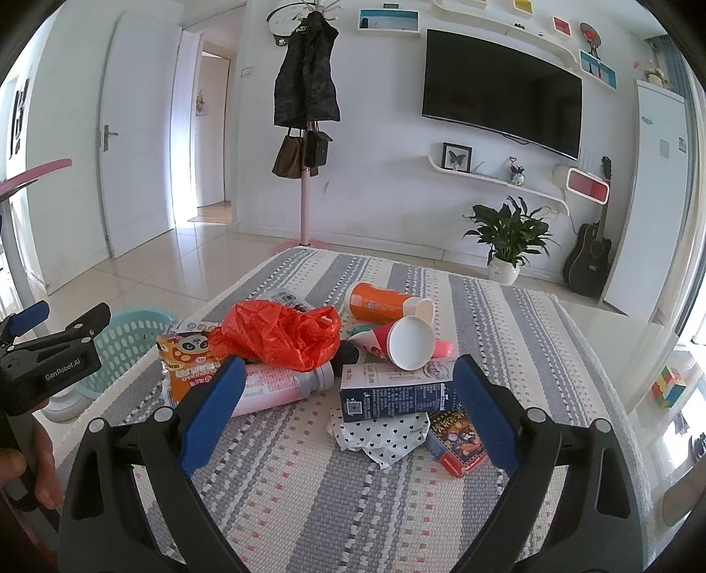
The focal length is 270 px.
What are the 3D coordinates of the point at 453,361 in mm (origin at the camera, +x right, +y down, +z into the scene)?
(103, 77, 257)

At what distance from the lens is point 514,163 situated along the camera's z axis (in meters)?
1.351

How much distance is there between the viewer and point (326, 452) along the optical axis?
21.1 centimetres

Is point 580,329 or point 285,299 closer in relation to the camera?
point 285,299

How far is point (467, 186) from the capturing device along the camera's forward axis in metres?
1.492

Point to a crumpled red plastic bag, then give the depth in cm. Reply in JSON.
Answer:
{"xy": [278, 333], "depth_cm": 22.0}

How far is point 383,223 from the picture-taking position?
1.727 meters

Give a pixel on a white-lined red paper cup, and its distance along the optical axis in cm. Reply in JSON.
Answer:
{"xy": [406, 342], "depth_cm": 24.5}

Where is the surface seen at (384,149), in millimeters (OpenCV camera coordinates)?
(199, -840, 1515)

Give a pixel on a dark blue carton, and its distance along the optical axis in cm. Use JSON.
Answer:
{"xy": [397, 392], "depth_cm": 21.5}

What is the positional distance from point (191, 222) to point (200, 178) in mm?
759

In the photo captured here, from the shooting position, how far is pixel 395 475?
0.628ft

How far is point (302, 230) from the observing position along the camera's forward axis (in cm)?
162.2

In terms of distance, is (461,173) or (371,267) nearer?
(371,267)

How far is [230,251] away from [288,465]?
168.0cm

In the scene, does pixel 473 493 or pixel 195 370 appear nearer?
pixel 473 493

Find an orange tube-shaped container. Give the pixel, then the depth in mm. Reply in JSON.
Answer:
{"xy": [384, 302], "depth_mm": 345}

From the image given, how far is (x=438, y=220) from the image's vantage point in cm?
163.2

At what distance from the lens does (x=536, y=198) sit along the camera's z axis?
1.399 meters

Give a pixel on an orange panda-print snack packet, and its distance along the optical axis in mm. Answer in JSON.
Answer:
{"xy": [190, 366], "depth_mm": 217}

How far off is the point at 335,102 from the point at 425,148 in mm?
605

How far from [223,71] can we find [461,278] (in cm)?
371.9
